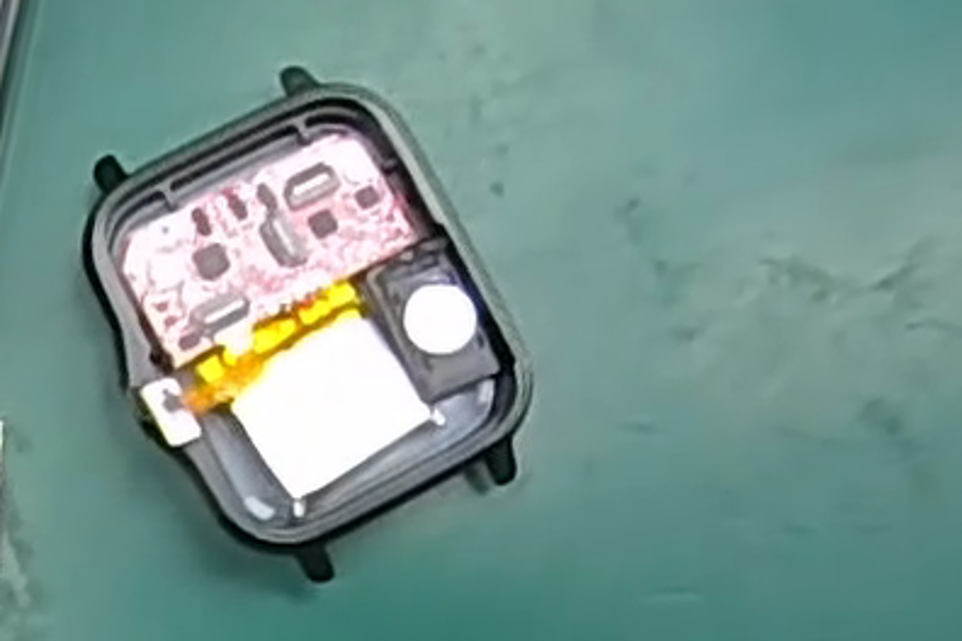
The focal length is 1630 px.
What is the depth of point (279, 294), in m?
0.17
